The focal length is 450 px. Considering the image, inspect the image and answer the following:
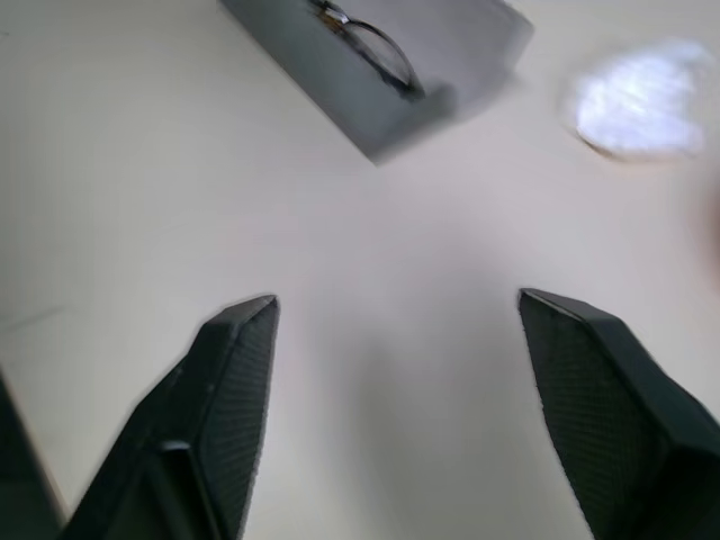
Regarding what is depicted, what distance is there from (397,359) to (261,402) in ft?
0.273

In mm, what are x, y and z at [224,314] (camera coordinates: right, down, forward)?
(-24, 8, 82)

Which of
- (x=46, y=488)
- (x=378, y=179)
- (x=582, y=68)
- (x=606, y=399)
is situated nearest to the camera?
(x=606, y=399)

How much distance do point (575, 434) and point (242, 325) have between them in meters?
0.059

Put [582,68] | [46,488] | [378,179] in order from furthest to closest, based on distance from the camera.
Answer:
1. [582,68]
2. [378,179]
3. [46,488]

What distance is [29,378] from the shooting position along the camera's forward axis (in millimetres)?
160

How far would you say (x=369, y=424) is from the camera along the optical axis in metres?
0.145

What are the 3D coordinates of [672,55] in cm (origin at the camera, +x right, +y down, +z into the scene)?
(19.4, -13.1, 27.0)

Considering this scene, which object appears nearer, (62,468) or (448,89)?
(62,468)

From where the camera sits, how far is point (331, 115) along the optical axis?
23.6 centimetres

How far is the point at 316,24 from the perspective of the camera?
10.17 inches

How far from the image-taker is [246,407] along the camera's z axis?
74mm

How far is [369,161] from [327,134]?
0.027 metres

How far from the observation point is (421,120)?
0.791 ft

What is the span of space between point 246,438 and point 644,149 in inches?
10.98

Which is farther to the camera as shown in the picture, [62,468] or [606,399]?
[62,468]

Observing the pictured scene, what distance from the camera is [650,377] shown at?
0.207 ft

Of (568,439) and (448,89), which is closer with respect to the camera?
(568,439)

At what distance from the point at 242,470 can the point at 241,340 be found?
0.83 inches

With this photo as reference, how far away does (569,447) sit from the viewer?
7.6 cm

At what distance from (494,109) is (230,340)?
233 millimetres

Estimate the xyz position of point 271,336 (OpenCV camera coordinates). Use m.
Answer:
(-0.018, 0.014, 0.095)

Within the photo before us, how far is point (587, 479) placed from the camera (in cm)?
7.0
